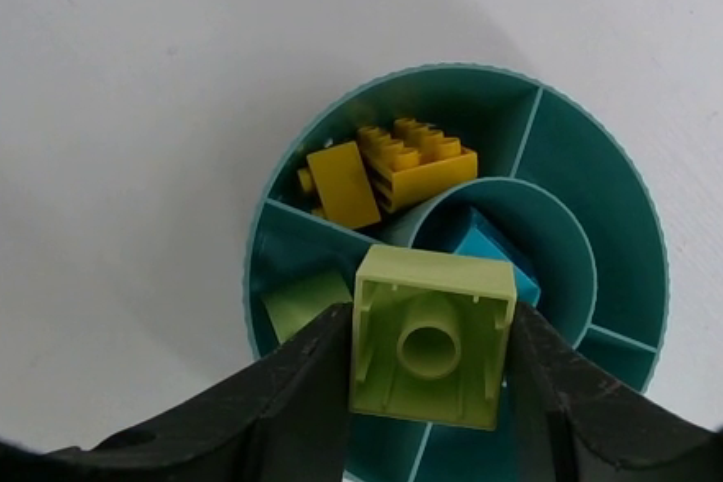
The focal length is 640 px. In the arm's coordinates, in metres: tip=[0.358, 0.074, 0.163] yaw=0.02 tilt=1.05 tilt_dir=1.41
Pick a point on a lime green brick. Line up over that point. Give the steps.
Lime green brick: pixel (431, 310)
Where the gripper would land: (427, 315)
Offset right in the image ≈ -0.004 m
Offset up in the image ≈ 0.000 m
Image right, in the arm's axes = (cos(yaw), sin(yaw)) = (cos(0.02), sin(0.02)) = (1.000, 0.020)
Image up, in the arm's axes = (-sin(yaw), cos(yaw)) = (-0.020, 1.000)
Move = offset right * image right + offset up * image up = -0.004 * (1.000, 0.020) + 0.000 * (-0.020, 1.000) = (-0.004, 0.000) m
Goal = tip + move = (0.358, 0.074) + (-0.004, 0.000) = (0.354, 0.074) m
Length of the move = sqrt((-0.004)^2 + 0.000^2) = 0.004 m
Lined up already (within 0.02 m)? 0.004 < 0.02, so yes
